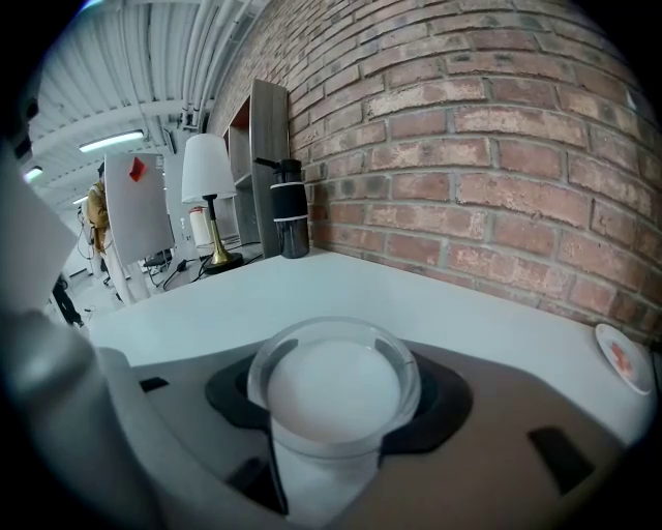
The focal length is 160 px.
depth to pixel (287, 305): 223 mm
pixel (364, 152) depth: 294 mm
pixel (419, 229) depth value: 269 mm
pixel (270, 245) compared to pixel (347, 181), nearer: pixel (347, 181)
